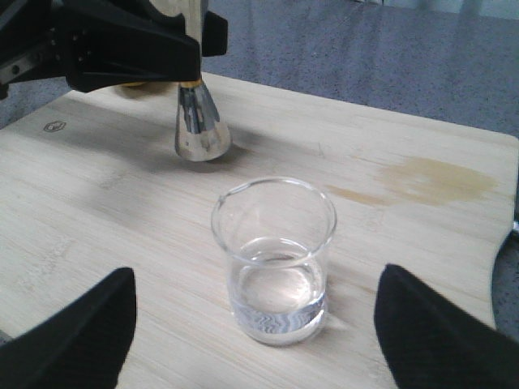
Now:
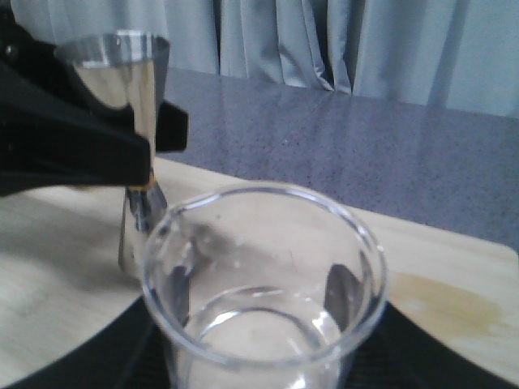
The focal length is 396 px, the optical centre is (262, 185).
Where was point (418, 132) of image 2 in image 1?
[447, 40]
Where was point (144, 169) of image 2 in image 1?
[196, 67]
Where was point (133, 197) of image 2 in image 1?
[185, 94]
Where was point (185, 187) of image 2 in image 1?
[223, 94]
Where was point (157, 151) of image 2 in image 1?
[202, 51]
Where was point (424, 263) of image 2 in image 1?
[433, 149]
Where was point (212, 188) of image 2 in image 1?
[248, 96]
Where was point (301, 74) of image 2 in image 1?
out of view
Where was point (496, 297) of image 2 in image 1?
[493, 173]
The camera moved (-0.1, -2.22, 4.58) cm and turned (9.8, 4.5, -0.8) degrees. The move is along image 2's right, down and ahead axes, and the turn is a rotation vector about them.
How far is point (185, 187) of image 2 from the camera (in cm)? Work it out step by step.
In image 1: (223, 94)
Lens distortion: small
Without the rotation = (223, 94) rotated by (-9.8, -4.5, 0.8) degrees = (193, 162)
Shift in y = 162 - 187 = -25 px
Pixels from centre = 162 - 185 = -23 px
Depth = (focal length * move down - pixels from centre * move ahead) / shift = (396 * (-2.22) - (-23) * 4.58) / (-25) = (-879.12 - (-105.34)) / (-25) = -773.78 / (-25) = 31.0 cm
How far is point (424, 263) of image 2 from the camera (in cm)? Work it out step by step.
In image 1: (433, 149)
Lens distortion: small
Without the rotation = (433, 149) rotated by (-9.8, -4.5, 0.8) degrees = (397, 219)
Shift in y = 219 - 263 = -44 px
Pixels from centre = 219 - 185 = 34 px
Depth = (focal length * move down - pixels from centre * move ahead) / shift = (396 * (-2.22) - 34 * 4.58) / (-44) = (-879.12 - 155.72) / (-44) = -1034.84 / (-44) = 23.5 cm
